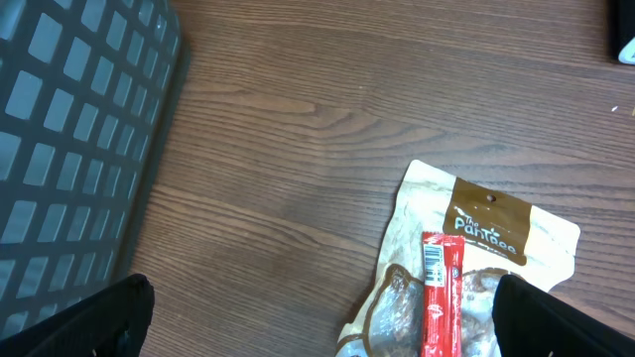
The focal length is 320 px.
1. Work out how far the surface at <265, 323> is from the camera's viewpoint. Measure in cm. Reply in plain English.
From the lens, the surface at <265, 323> is about 30.1 cm away.
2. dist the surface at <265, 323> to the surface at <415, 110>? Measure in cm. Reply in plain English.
Measured in 3D, the distance from the surface at <265, 323> to the surface at <415, 110> is 25.2 cm.
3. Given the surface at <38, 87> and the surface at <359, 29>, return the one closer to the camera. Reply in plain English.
Of the surface at <38, 87> and the surface at <359, 29>, the shallower in depth is the surface at <38, 87>.
